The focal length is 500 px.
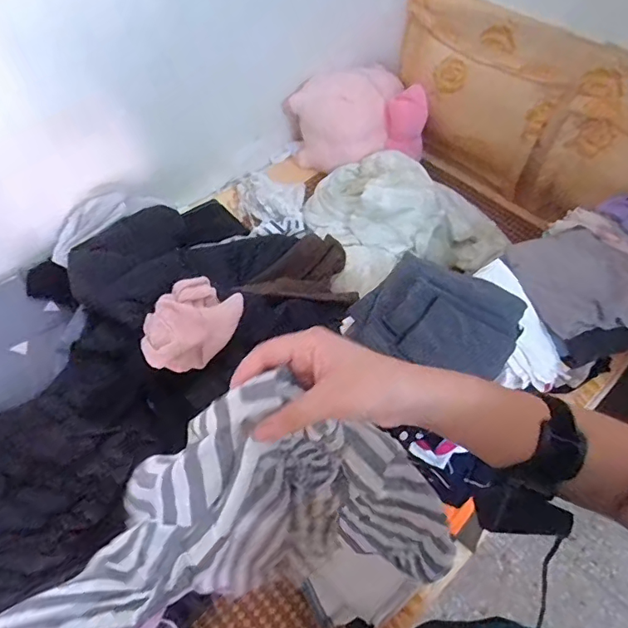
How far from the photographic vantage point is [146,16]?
142.5 cm

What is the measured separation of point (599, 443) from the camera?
37.9 cm

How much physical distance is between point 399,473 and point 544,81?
123.7cm

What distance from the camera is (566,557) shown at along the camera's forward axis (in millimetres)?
1260

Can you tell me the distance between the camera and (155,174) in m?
1.613

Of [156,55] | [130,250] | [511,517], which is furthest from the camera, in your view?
[156,55]

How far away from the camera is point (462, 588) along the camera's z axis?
1.213m

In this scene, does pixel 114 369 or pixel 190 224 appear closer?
pixel 114 369

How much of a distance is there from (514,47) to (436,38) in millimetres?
248

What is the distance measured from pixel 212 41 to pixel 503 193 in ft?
3.264

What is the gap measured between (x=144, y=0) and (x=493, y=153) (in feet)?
3.564

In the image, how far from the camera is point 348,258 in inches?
50.74

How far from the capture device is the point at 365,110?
1.493 meters

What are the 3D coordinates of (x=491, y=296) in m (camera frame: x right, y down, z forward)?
(0.288, -0.029, 0.817)

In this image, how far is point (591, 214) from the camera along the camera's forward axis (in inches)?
45.70

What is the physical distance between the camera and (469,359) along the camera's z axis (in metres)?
0.784

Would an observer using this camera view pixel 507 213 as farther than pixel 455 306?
Yes

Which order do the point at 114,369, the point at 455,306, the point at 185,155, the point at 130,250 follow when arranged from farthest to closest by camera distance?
the point at 185,155, the point at 130,250, the point at 114,369, the point at 455,306

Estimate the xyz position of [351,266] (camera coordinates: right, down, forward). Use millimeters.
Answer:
(95, -120, 1263)

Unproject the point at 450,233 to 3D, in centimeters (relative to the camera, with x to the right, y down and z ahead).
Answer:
(37.4, -22.2, 137.7)

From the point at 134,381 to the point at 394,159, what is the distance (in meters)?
0.946

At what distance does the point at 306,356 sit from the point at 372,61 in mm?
1552

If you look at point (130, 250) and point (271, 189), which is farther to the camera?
point (271, 189)
